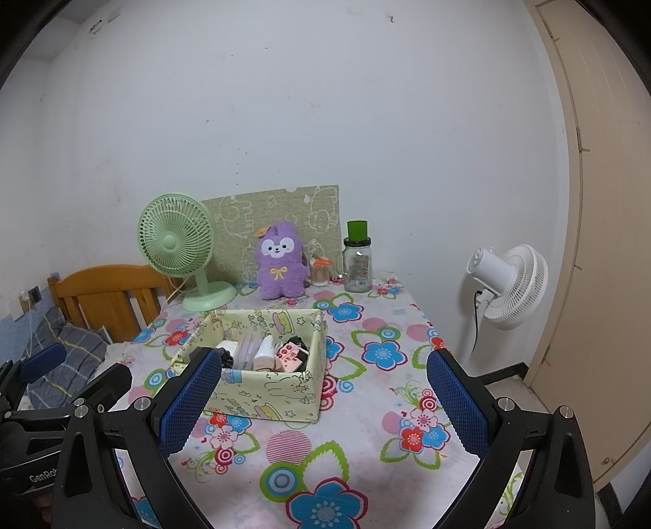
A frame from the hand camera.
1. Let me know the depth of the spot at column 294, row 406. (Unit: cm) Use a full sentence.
The spot at column 294, row 406 is at a depth of 28.0 cm.
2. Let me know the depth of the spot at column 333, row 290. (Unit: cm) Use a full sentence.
The spot at column 333, row 290 is at a depth of 68.9 cm.
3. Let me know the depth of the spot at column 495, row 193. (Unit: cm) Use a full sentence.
The spot at column 495, row 193 is at a depth of 70.2 cm.
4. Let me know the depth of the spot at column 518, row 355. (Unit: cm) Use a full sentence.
The spot at column 518, row 355 is at a depth of 100.7 cm.
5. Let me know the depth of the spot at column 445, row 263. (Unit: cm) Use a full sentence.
The spot at column 445, row 263 is at a depth of 79.2 cm.
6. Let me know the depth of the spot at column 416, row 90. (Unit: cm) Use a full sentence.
The spot at column 416, row 90 is at a depth of 57.8 cm.
